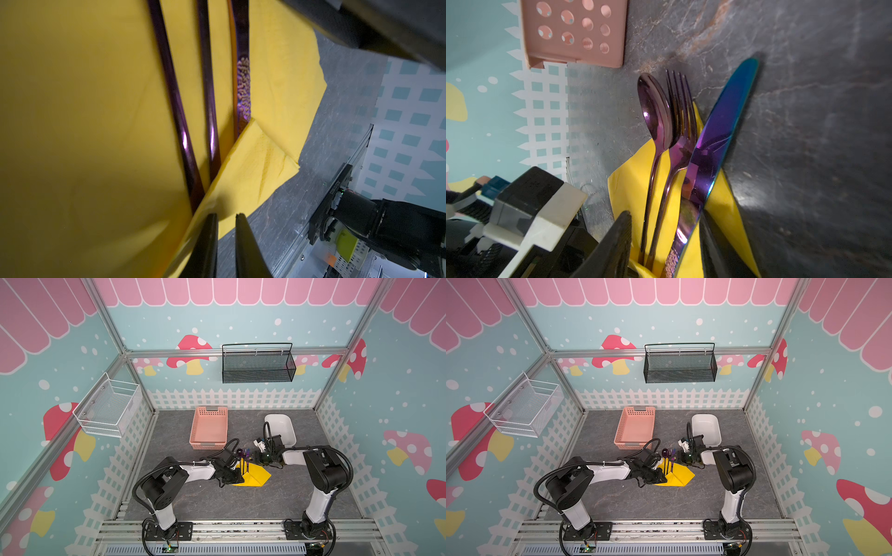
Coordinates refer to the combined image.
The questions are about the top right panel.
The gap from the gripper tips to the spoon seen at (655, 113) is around 6 cm.
